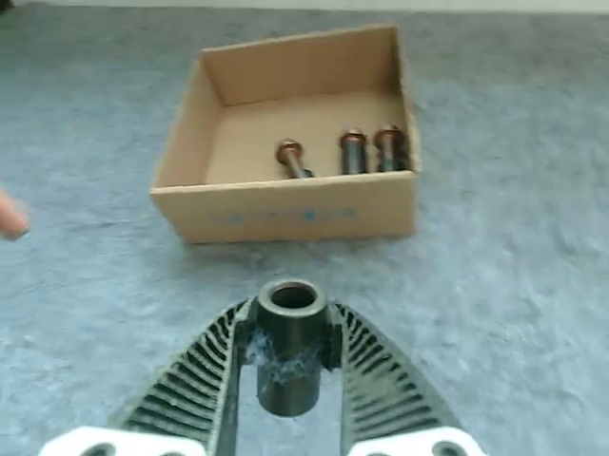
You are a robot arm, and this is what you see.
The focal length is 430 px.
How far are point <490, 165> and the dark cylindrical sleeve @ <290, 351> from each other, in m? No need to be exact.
0.22 m.
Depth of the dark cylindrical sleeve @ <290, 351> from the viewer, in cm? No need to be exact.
11 cm.
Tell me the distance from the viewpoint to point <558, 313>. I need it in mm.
218 mm.
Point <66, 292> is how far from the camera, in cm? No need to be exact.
29 cm.
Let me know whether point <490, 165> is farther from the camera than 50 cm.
No.
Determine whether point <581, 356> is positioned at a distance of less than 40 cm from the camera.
Yes.
